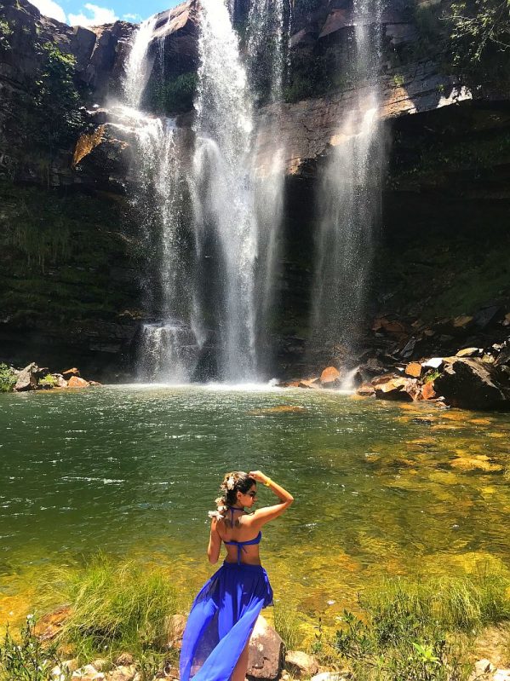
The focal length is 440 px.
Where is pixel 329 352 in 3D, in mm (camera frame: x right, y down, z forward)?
(4326, 691, 25677)

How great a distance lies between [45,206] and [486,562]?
30451 millimetres

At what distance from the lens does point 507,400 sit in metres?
14.2

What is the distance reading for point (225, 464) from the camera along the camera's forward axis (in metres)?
8.44

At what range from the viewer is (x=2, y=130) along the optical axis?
89.2 ft

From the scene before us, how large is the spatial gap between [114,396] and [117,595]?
52.1 ft

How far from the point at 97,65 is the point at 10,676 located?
3805 centimetres

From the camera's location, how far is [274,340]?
27454 mm

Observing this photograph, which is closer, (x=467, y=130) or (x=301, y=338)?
(x=467, y=130)

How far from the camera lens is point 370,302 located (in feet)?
89.4

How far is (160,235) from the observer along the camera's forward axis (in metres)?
29.8

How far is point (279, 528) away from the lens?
586 cm

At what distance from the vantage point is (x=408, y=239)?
90.5ft

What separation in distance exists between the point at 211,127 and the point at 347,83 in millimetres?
9548

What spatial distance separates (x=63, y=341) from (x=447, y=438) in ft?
73.4

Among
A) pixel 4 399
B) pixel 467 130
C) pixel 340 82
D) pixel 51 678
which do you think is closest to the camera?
pixel 51 678

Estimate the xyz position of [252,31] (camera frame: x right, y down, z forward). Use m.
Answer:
(-0.18, -22.19, 31.90)

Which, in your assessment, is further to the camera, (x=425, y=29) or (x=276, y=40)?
(x=276, y=40)

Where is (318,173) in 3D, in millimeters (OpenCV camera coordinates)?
(3622, -9593, 25558)

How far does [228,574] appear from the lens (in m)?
3.02

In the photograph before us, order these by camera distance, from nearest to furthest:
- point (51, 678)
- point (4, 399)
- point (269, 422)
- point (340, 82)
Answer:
point (51, 678) < point (269, 422) < point (4, 399) < point (340, 82)

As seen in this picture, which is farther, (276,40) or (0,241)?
(276,40)

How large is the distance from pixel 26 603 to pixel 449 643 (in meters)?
3.56
